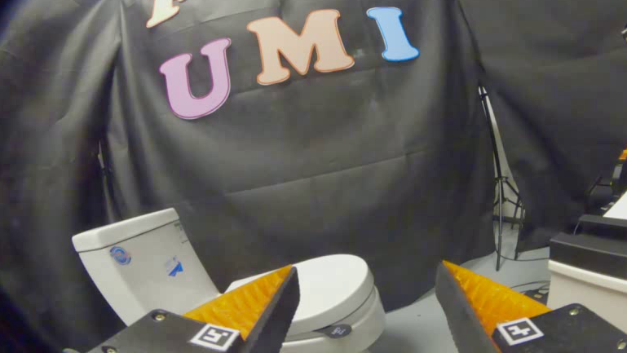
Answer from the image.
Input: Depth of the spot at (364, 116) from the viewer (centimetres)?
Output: 92.1cm
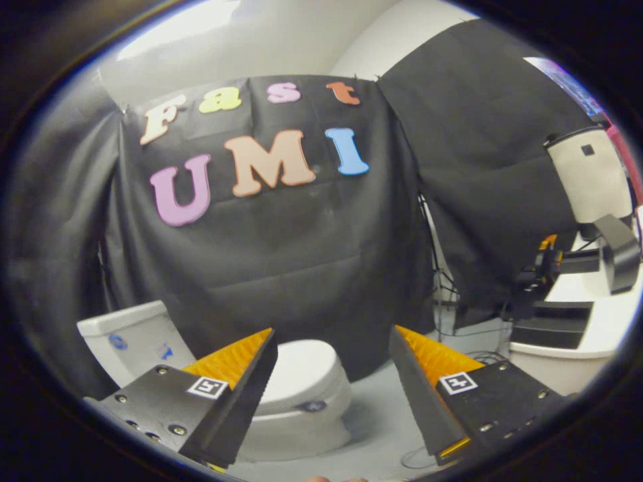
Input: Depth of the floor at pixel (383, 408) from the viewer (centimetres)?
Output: 57.3cm
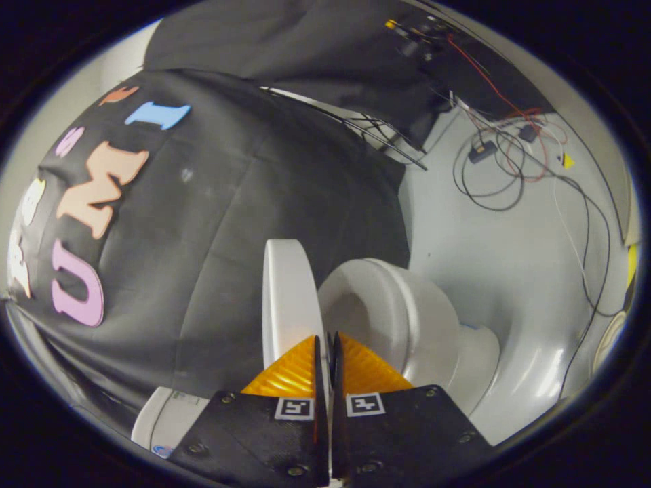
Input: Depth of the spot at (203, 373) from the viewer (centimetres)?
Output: 50.5cm
